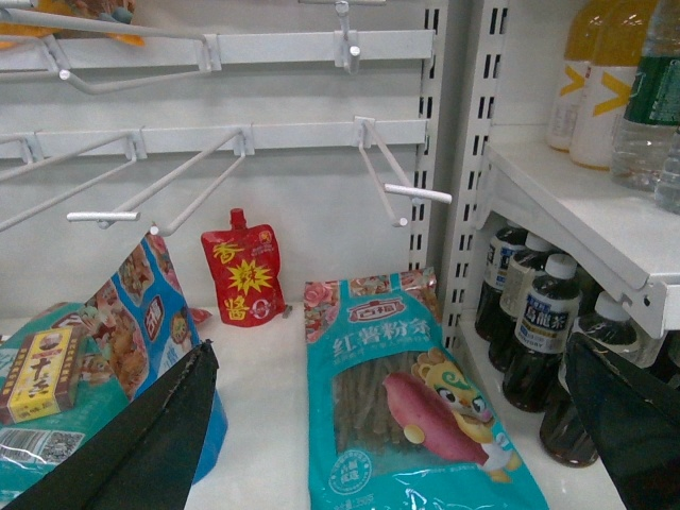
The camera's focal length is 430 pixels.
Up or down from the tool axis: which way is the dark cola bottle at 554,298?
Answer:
For pointing at the dark cola bottle at 554,298, the required vertical shift in the tool frame is down.
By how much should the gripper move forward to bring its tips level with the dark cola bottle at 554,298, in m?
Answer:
Still 0.304 m.
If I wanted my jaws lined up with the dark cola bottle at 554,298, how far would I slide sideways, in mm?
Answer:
217 mm right to line up with the dark cola bottle at 554,298.
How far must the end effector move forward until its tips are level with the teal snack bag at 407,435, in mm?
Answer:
Approx. 187 mm.
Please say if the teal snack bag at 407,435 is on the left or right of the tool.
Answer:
Right, I think.
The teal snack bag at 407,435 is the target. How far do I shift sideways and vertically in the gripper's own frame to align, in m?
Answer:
To line the gripper up with the teal snack bag at 407,435 in its own frame, it should move 0.047 m right and 0.270 m down.
